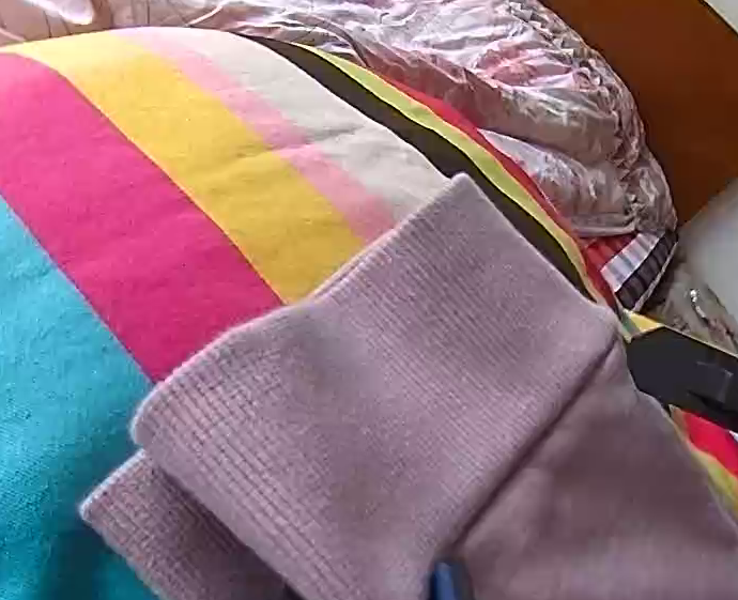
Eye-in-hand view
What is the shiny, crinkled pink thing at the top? Bedding, like a quilt
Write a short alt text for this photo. A dusty mauve garment with ribbed cuffs lies on a brightly striped fabric surface, with shiny pink bedding behind it.
Ranking the surface at (585, 501) and the surface at (735, 350) by distance from the camera, which comes out farther? The surface at (735, 350)
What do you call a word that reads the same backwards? A palindrome
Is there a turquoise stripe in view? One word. Yes
please estimate depth for the wooden headboard at (662, 37) 135.6 cm
